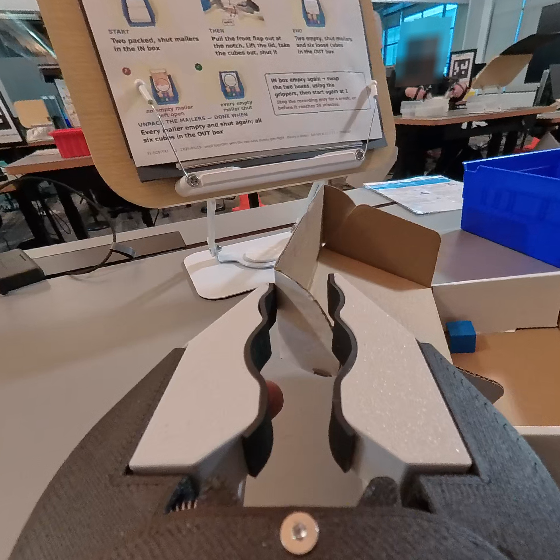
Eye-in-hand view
How far away does the stand located at (220,56) sit from the point where this was shot?
A: 7.5 inches B: 13.6 inches C: 24.6 inches
B
Checking: how far is the small blue cube located at (461,335) from my camera right now?
A: 9.8 inches B: 15.6 inches
A
Compare the depth of the spot at pixel (437,344) and the spot at pixel (483,208); which is closer to the camera?
A: the spot at pixel (483,208) B: the spot at pixel (437,344)
B
Could you work out the distance between the stand located at (220,56) and the small blue cube located at (461,335)?
A: 8.9 inches B: 13.6 inches
B
Give me the range from the camera to the spot at pixel (128,251).
A: 20.8 inches B: 9.8 inches C: 4.6 inches
A
Any idea how far the spot at pixel (437,344) is from the spot at pixel (251,200)?
A: 39.2 inches B: 83.2 inches
B
At what distance from the camera does the spot at pixel (251,200) appear?
A: 179.0 inches B: 87.9 inches C: 364.4 inches
B
